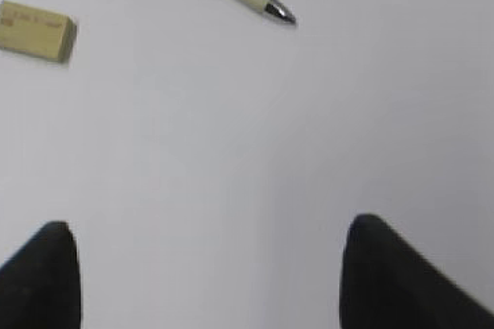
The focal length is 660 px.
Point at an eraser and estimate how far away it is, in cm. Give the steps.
Pixel: (31, 28)
Edges: (29, 55), (40, 9)
Span in pixels = √((40 - 29)² + (55 - 9)²) = 47 px
Real span ≈ 2.2 cm
Distance = focal length · real span / span in pixels = 660 · 2.2 / 47 = 30.9 cm
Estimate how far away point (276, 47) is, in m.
0.321
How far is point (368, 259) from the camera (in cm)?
10.4
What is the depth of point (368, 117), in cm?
32.0
